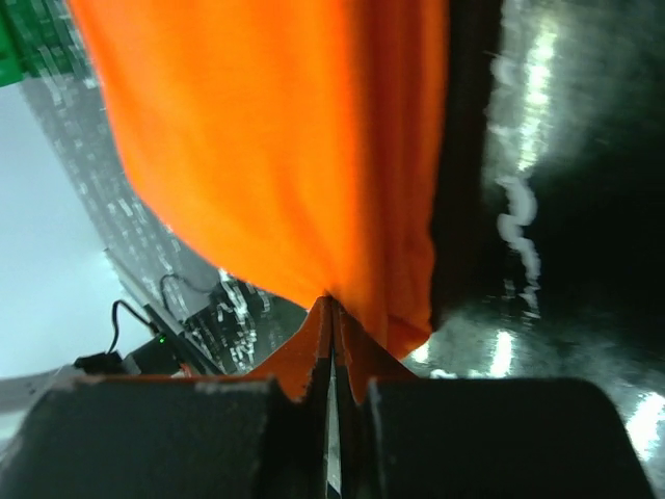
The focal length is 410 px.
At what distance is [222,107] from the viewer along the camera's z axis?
5.66 inches

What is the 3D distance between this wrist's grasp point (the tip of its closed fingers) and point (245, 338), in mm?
181

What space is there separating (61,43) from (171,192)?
196 mm

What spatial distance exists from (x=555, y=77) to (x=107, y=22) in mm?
188

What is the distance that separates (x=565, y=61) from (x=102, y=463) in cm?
8.5

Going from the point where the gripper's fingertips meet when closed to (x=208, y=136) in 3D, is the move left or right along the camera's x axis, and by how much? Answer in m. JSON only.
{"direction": "left", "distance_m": 0.048}

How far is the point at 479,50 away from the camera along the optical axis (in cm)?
7.9

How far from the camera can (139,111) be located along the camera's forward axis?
195 mm

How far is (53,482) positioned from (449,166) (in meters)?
0.091

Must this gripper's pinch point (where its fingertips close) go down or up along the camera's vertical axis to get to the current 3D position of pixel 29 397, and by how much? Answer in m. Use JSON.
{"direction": "down", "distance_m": 0.137}

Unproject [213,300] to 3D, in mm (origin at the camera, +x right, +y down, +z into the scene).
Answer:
(-100, 38, 330)

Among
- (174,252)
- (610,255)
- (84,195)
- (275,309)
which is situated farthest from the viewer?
(84,195)

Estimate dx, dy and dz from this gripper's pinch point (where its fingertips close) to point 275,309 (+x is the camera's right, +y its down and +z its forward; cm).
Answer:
(-3.3, 1.2, 8.3)

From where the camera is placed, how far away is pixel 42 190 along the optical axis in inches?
26.80

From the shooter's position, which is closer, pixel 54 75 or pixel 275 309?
pixel 275 309

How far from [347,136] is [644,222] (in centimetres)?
6.4

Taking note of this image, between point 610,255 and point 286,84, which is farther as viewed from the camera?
point 286,84

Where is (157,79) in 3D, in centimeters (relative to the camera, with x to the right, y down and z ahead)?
(-7.5, -7.3, 16.9)

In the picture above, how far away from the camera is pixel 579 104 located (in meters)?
0.071

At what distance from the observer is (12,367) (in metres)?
0.765

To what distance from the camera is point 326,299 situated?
142 millimetres

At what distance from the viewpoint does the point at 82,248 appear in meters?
0.761

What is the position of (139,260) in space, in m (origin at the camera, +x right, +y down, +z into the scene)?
(-0.248, 0.008, 0.511)

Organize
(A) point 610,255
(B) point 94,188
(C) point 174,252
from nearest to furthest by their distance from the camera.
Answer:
(A) point 610,255
(C) point 174,252
(B) point 94,188

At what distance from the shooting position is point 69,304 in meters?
0.786

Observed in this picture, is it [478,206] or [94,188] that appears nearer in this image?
[478,206]

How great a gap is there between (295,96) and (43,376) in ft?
1.725
